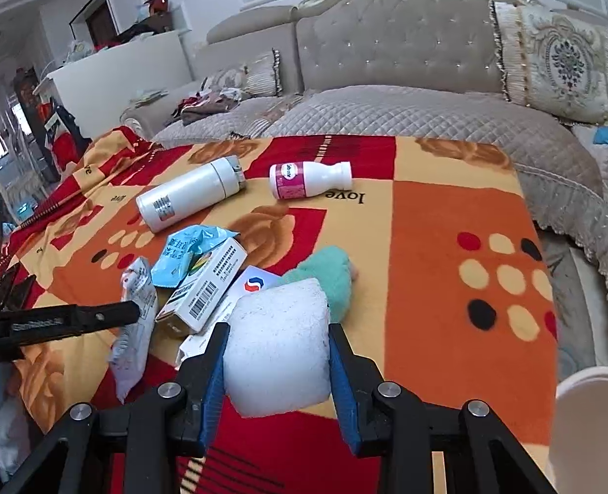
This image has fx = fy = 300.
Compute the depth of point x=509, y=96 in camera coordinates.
102.9cm
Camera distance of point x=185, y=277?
28.7cm
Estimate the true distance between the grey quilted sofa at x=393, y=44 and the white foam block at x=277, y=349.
160.4cm
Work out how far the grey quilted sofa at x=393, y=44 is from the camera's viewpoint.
122.2cm
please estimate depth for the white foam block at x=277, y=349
9.5cm
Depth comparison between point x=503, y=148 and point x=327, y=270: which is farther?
Point x=503, y=148
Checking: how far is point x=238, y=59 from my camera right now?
169.2cm
